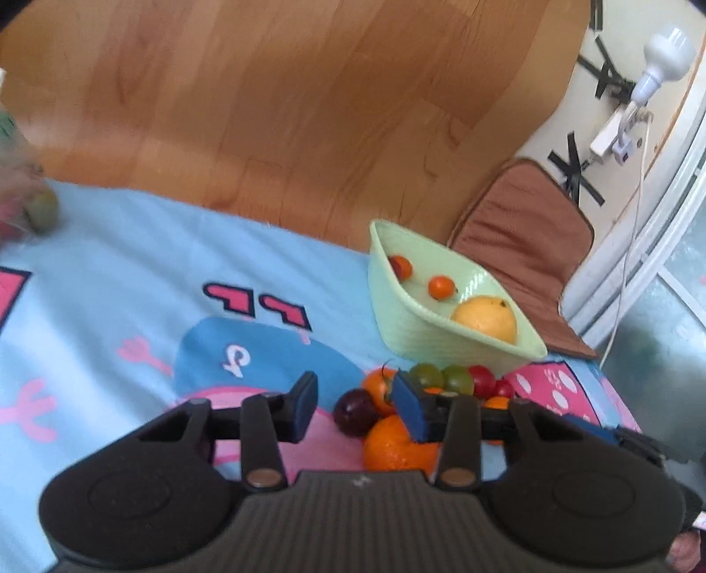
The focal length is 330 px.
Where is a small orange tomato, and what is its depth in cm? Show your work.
Position in the image: (440, 287)
Edge pixels: (427, 288), (456, 288)
Apparent size = 456 − 427 = 29 px
Real size ≈ 3.4 cm
Depth = focal length × real size ÷ apparent size = 330 × 3.4 ÷ 29 = 38.7 cm
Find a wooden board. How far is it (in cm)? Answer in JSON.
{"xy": [317, 118], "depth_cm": 32.0}
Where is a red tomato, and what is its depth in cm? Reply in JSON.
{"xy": [484, 378], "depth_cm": 25.1}
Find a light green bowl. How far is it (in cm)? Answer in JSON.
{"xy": [415, 325], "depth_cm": 23.4}
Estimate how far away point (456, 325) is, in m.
0.23
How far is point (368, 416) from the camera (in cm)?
17.3
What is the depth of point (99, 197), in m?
0.22
